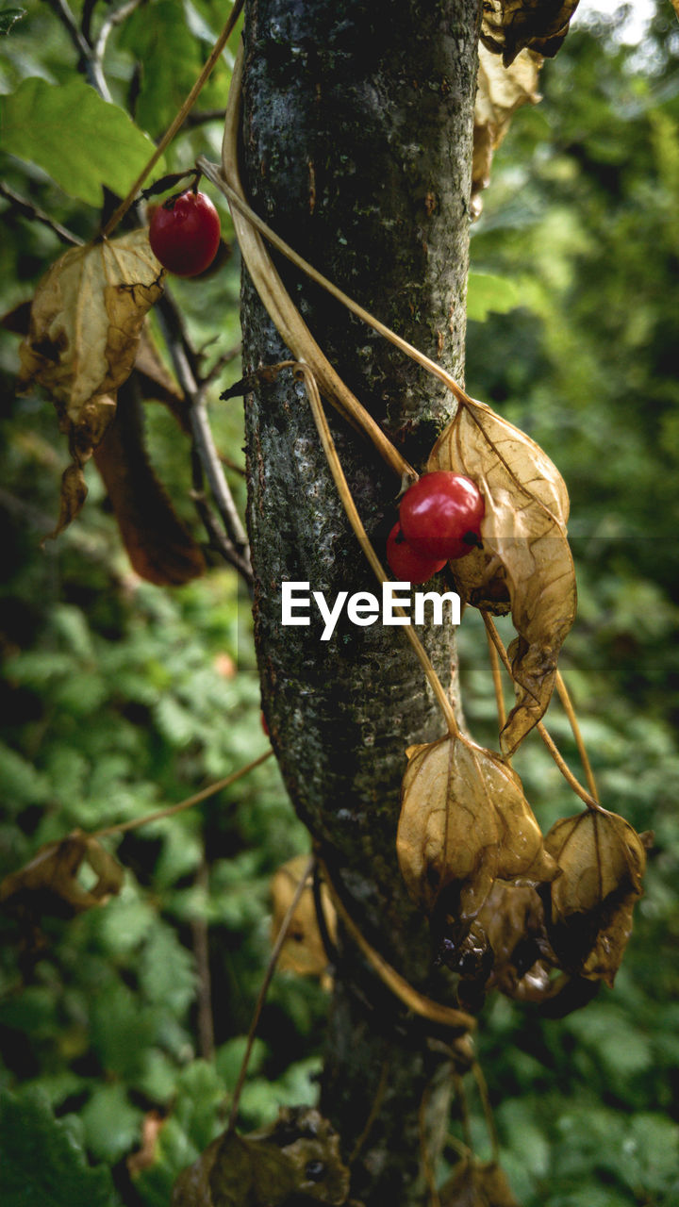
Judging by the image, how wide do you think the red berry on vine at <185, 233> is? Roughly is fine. 10 millimeters
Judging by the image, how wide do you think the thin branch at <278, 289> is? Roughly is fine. 3 millimeters
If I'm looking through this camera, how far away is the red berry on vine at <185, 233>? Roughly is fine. Maybe 101 millimeters.
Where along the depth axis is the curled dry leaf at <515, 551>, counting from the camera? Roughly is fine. Estimated at 81 millimeters.
